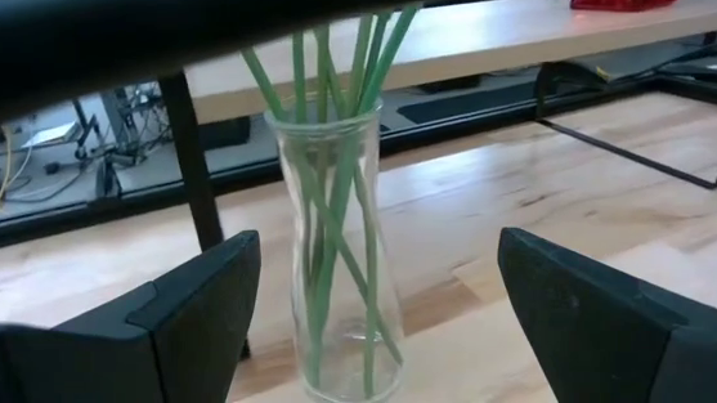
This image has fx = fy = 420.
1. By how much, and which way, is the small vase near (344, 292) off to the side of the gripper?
0.4 inches left, roughly.
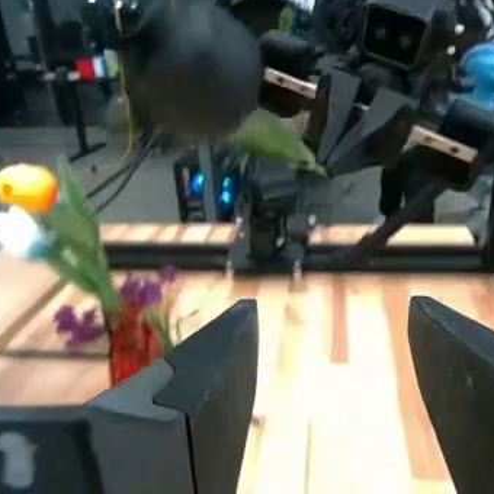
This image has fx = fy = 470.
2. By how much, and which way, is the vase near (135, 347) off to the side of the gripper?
7.1 inches left, roughly.
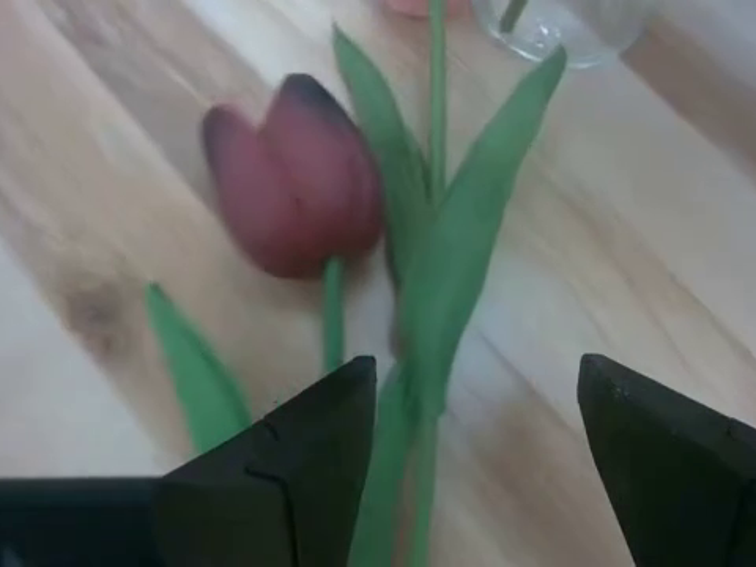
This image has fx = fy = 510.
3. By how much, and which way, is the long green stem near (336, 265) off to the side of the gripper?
1.3 inches left, roughly.
